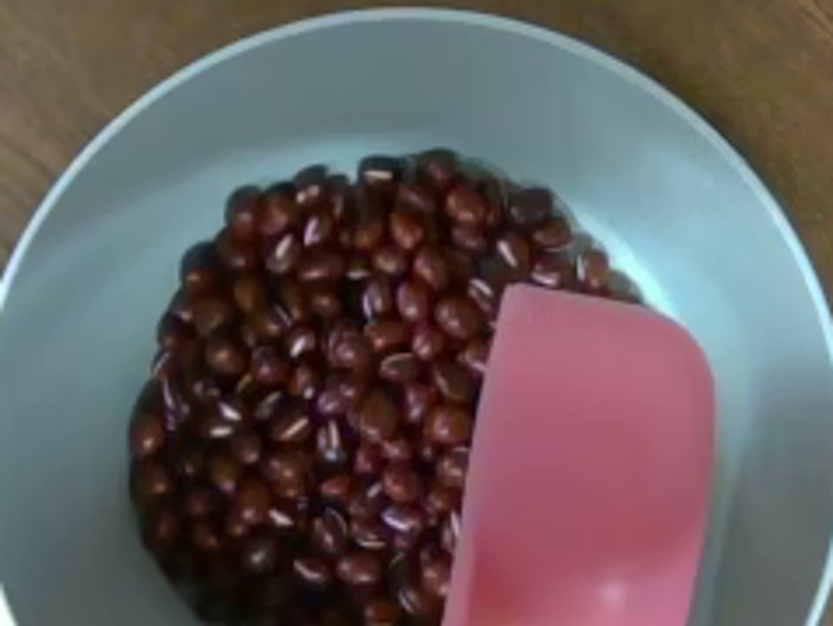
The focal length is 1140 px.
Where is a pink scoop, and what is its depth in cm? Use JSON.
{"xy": [593, 424], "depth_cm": 12.3}
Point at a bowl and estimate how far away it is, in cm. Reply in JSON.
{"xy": [369, 82], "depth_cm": 17.0}
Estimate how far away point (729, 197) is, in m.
0.16
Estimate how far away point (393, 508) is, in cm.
18.8
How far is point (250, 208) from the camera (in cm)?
18.7
